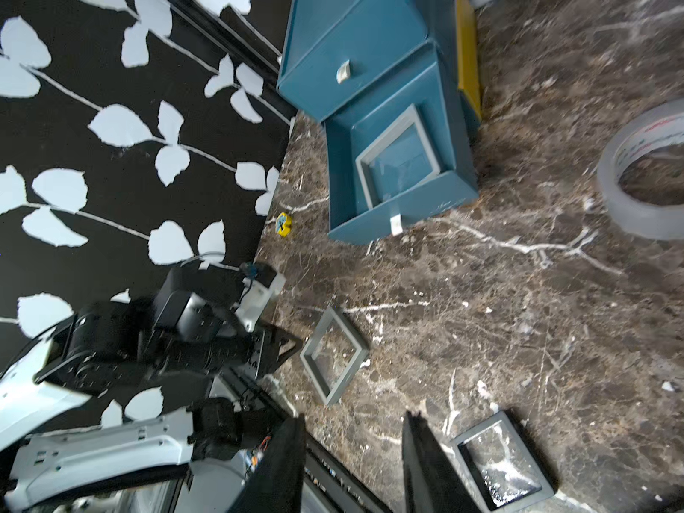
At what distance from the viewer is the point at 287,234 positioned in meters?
0.716

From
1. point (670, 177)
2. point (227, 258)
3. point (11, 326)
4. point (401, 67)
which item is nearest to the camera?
point (670, 177)

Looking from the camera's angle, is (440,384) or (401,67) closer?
(440,384)

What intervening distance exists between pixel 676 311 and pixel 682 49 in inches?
9.48

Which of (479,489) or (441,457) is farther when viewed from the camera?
(479,489)

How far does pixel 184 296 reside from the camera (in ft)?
0.956

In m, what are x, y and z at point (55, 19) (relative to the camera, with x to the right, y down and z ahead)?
(-0.528, -0.407, 0.556)

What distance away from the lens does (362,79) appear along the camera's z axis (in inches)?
14.26

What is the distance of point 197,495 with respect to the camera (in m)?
0.673

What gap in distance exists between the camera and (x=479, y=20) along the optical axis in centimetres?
46.5

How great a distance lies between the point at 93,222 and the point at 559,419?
0.841 metres

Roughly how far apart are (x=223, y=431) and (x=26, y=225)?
519mm

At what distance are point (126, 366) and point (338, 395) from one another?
286 mm

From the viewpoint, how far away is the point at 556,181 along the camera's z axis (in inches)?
12.63

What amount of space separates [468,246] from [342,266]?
0.236 m

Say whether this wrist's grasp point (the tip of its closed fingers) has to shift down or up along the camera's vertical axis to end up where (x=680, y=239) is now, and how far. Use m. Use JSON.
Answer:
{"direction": "up", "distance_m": 0.067}

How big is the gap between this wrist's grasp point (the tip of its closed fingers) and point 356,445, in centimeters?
38.0

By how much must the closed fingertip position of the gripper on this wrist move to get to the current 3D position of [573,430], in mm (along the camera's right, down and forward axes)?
(211, 97, 161)

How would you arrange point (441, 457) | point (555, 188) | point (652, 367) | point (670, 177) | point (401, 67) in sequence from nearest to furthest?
point (441, 457)
point (652, 367)
point (670, 177)
point (555, 188)
point (401, 67)

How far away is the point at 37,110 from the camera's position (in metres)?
0.551

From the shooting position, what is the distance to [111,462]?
386 mm

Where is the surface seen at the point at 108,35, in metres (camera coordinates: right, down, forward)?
(-0.473, -0.419, 0.607)

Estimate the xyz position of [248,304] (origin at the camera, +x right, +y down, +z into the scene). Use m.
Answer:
(-0.134, 0.064, 0.415)

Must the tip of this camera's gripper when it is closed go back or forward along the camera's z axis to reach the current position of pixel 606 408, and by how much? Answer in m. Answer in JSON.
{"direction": "forward", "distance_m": 0.150}

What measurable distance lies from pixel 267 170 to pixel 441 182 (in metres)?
0.669

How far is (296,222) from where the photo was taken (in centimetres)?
69.9

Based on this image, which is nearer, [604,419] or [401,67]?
[604,419]
